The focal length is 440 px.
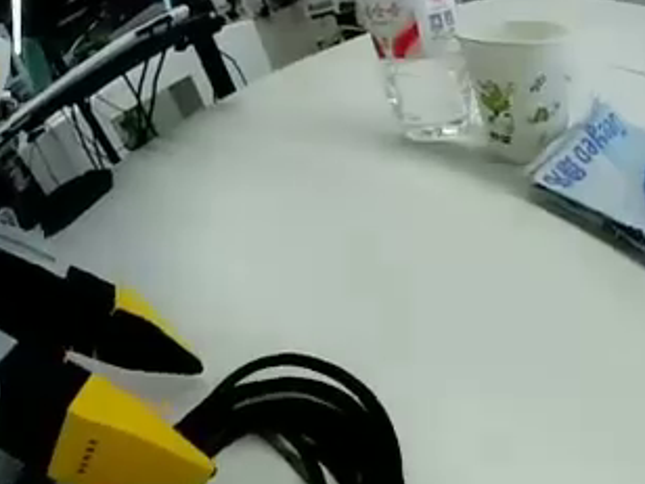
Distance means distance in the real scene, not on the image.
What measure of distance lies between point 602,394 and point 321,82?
471mm

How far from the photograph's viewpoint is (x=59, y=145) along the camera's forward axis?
1.26 meters

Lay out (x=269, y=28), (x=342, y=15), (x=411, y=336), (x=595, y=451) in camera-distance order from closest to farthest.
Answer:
(x=595, y=451)
(x=411, y=336)
(x=342, y=15)
(x=269, y=28)

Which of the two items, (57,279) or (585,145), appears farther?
(585,145)

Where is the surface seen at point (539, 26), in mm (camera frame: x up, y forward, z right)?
(145, 233, 132)

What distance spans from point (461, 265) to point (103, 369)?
19.4 cm

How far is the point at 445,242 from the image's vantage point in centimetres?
21.2

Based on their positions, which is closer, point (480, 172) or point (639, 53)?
point (480, 172)

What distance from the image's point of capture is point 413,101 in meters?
0.29

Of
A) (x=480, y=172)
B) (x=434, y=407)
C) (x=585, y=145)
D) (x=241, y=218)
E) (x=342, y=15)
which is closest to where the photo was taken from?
(x=434, y=407)

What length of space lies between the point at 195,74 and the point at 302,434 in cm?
204.7

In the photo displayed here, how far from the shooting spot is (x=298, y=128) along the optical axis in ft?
1.31

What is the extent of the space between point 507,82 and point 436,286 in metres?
0.13

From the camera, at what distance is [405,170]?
0.28 meters

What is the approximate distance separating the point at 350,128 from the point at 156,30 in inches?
11.22

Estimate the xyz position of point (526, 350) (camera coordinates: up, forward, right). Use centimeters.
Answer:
(-3.8, 14.9, 7.7)

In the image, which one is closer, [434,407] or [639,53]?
[434,407]

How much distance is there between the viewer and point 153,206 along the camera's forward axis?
0.36 meters

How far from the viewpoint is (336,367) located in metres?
0.16

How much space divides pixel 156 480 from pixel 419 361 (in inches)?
4.12

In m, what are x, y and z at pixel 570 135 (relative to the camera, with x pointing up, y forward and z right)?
(0.069, 0.224, 0.141)

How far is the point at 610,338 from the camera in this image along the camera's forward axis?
141 millimetres

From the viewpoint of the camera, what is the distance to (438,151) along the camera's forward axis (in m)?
0.29
